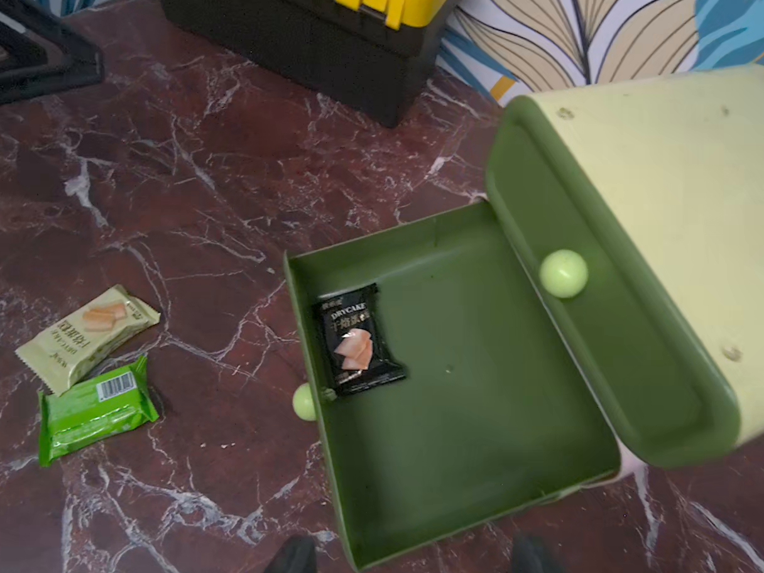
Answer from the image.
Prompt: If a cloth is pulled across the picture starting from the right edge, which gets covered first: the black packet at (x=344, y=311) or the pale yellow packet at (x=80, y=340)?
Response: the black packet

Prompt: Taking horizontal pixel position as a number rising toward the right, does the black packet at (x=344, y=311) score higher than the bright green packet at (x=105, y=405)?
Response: yes

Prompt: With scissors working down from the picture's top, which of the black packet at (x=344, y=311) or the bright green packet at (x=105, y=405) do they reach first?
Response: the black packet

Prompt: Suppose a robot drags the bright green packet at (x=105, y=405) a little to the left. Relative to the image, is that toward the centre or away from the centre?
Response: away from the centre

